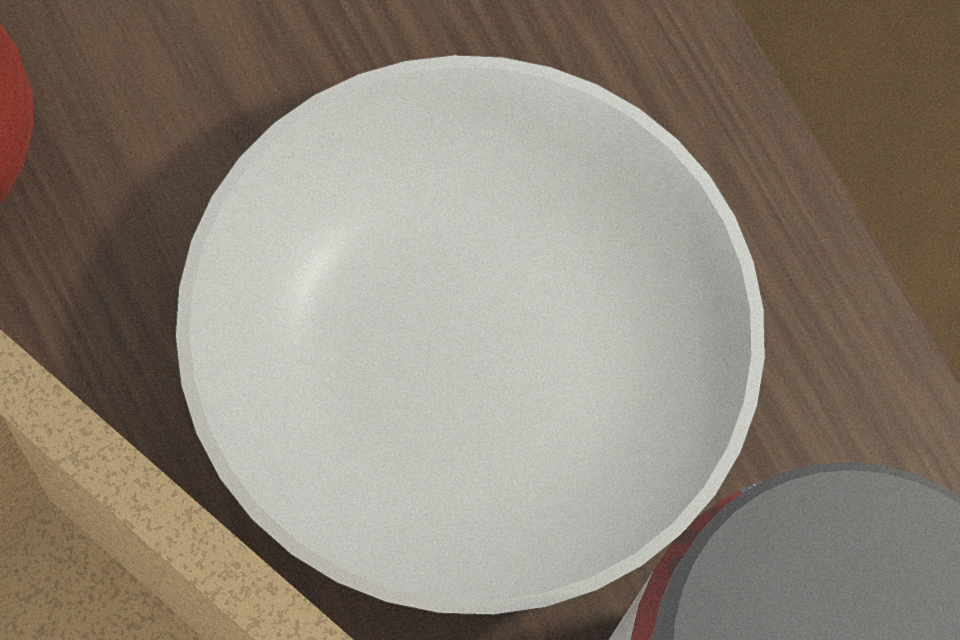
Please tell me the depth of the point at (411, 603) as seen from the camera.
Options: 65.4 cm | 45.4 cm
45.4 cm

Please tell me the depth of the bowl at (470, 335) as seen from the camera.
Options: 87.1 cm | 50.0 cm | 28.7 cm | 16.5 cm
50.0 cm

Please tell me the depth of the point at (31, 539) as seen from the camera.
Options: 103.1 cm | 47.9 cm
47.9 cm

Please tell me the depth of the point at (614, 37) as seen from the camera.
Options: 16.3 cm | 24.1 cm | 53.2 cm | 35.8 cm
53.2 cm

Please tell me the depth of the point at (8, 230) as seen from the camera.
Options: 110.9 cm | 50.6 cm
50.6 cm

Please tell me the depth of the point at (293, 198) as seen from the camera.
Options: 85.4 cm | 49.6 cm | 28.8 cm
49.6 cm

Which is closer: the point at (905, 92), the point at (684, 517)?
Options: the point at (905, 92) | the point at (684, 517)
the point at (684, 517)

